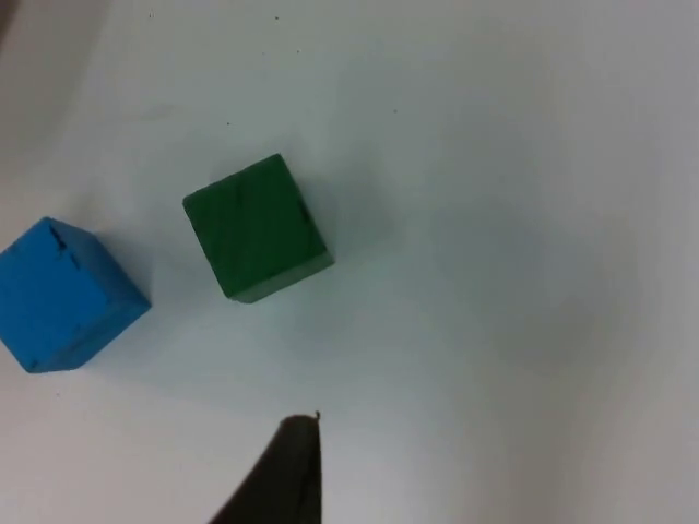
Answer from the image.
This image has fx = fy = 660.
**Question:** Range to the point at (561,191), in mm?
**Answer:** About 334 mm.

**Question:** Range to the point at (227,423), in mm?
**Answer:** About 333 mm.

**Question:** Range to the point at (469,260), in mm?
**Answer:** About 334 mm.

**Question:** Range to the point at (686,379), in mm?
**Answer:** About 322 mm.

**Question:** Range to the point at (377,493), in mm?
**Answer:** About 325 mm.

